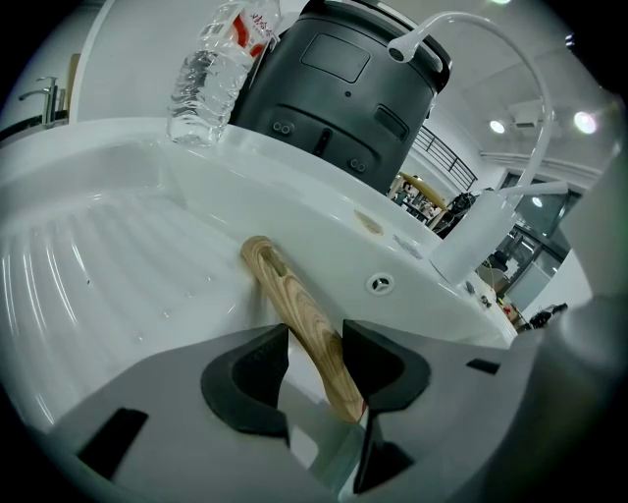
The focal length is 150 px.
Measured in 3D, the distance from the spot at pixel [231, 284] to the spot at pixel [411, 267] is 14.9 centimetres.
By my estimate, the spot at pixel [411, 267] is 12.3 centimetres from the camera.
Measured from the camera, the spot at pixel [208, 192] is 11.3 centimetres away.
In terms of distance to the camera, between the spot at pixel [312, 284] and the spot at pixel [231, 284] the larger belongs to the spot at pixel [312, 284].
The distance from the spot at pixel [351, 289] to the spot at pixel [312, 284] is 3.8 centimetres.
From where the picture was taken, the spot at pixel [366, 332] is about 7.7 centimetres away.
The spot at pixel [351, 289] is at a depth of 13.6 centimetres.
